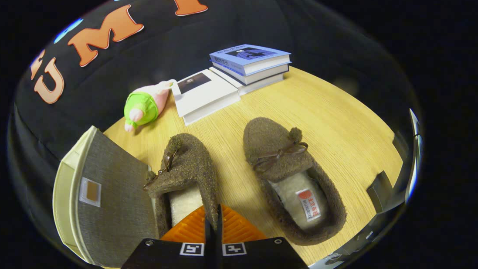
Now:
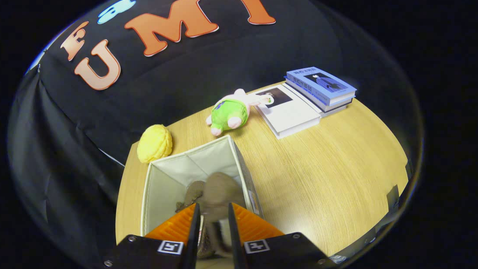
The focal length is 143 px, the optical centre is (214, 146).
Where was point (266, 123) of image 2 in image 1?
[177, 110]
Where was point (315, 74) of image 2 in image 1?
[240, 49]
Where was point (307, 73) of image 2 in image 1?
[232, 50]
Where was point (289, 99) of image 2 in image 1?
[208, 80]
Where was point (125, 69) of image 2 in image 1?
[67, 81]
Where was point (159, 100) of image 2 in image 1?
[97, 106]
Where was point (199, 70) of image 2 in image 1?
[127, 70]
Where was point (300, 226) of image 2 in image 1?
hidden
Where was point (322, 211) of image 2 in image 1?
hidden
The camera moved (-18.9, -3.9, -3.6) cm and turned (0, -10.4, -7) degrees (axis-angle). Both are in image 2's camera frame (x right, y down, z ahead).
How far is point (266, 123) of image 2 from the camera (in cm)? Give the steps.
In image 1: (177, 110)
Lens distortion: too large to triangulate
Depth by eye ≈ 45.4 cm
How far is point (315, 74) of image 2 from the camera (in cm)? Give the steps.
In image 1: (240, 49)
Lens distortion: too large to triangulate
Depth by eye ≈ 38.2 cm
